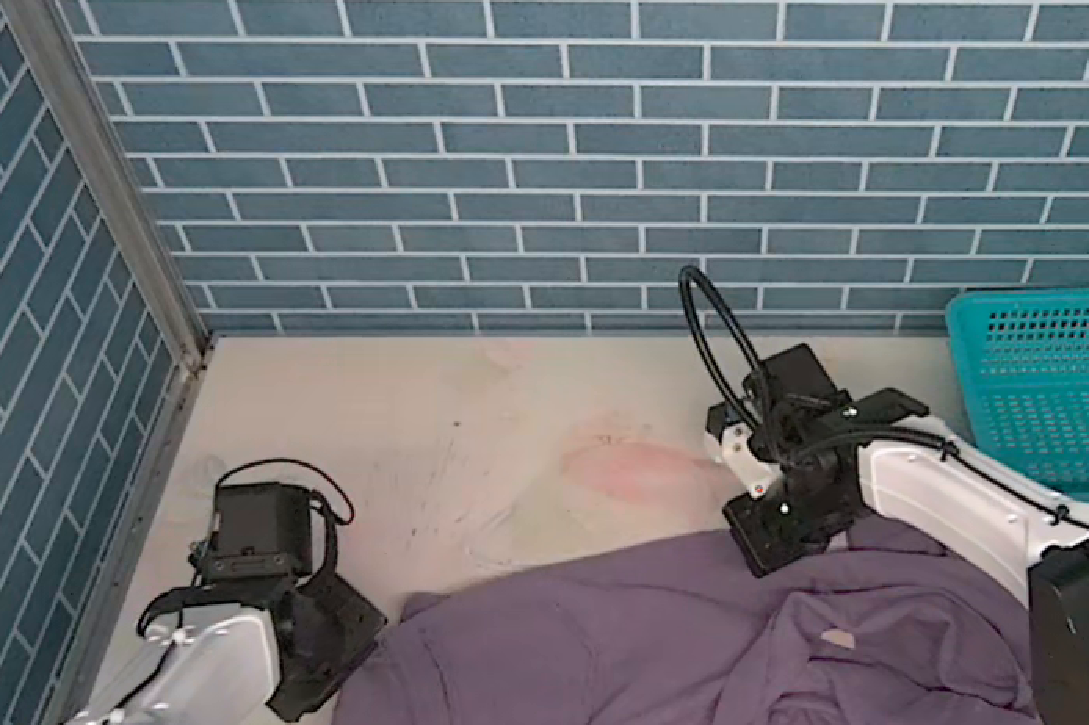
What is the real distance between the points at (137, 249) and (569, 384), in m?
0.451
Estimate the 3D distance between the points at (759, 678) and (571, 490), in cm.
28.8
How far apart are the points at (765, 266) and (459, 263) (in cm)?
31.8
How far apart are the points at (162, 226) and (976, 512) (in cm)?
88.3
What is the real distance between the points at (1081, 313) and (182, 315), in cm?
93.0
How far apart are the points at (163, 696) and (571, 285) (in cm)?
74.9
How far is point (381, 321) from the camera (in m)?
1.264
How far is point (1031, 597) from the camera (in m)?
0.623
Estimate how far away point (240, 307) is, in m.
1.240
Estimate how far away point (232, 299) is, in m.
1.237
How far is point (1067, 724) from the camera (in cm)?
64.4
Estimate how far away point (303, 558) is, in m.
0.773
